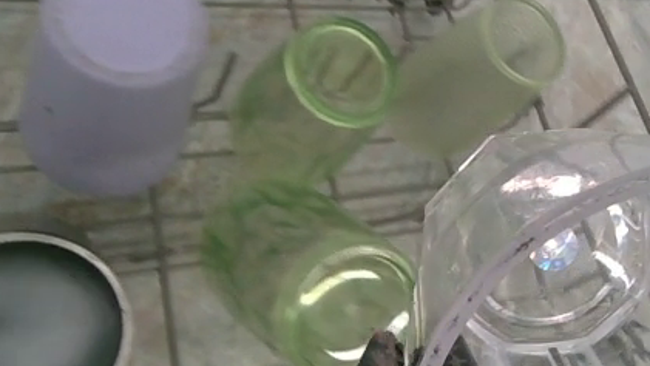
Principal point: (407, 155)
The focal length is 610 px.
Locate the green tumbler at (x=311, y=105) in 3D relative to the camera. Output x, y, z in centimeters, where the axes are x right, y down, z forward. (-4.8, -2.5, 30.3)
